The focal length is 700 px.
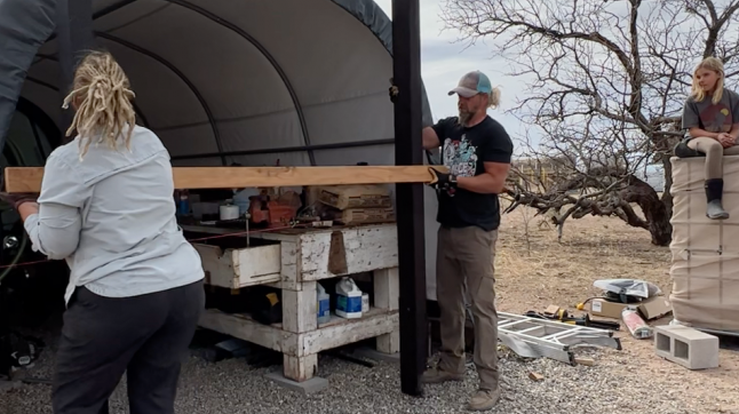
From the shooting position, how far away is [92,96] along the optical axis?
102 inches

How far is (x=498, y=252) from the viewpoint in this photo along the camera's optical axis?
11930 millimetres

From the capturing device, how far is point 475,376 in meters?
5.12

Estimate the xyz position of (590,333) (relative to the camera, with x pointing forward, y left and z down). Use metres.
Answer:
(6.22, -1.95, 1.13)

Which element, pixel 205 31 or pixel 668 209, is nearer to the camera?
pixel 205 31

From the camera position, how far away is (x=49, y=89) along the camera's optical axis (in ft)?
27.2

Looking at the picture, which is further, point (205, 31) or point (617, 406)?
point (205, 31)

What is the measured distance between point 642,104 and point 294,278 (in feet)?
27.8

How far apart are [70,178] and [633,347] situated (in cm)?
513

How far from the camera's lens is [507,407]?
453 centimetres

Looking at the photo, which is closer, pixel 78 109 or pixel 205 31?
pixel 78 109

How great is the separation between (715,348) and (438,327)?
224 cm

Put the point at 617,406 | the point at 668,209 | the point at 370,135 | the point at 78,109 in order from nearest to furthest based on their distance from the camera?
1. the point at 78,109
2. the point at 617,406
3. the point at 370,135
4. the point at 668,209

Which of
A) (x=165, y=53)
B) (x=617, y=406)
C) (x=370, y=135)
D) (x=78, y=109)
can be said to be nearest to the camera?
(x=78, y=109)

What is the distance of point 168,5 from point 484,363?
12.5 feet

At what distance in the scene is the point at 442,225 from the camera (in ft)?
15.8

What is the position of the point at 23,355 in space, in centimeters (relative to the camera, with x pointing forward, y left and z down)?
(558, 284, 122)

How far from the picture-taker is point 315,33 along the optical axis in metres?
5.77

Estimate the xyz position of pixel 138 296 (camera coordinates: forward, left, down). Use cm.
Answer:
(267, 90, 35)

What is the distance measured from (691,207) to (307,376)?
3752mm

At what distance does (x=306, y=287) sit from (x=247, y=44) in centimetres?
255

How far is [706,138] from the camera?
6092mm

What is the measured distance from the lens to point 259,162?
7.25 m
